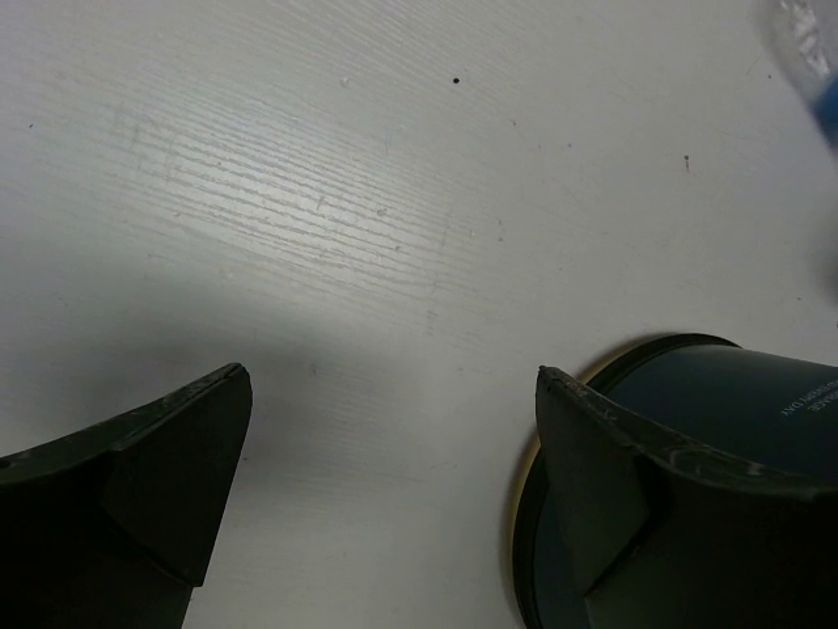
Query: Along the gripper's forward direction, how far do the fingertips have left to the point at pixel (x=733, y=419)? Answer in a sentence.
Result: It's 2.8 cm.
Query: left shift needed to align gripper with the point at pixel (x=733, y=419)? Reply YES or NO.
Result: NO.
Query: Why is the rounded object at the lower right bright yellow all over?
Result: It isn't; it's mostly dark blue-grey.
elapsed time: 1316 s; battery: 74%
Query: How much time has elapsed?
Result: 1316 seconds
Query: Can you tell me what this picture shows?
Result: A close view down onto a pale, wood-grained surface, with two dark gripper fingers at the bottom, a dark rounded object with a rim at the lower right, and something clear and blue at the upper right edge.
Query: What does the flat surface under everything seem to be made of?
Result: It looks like white-painted wood or a wood-grain laminate.
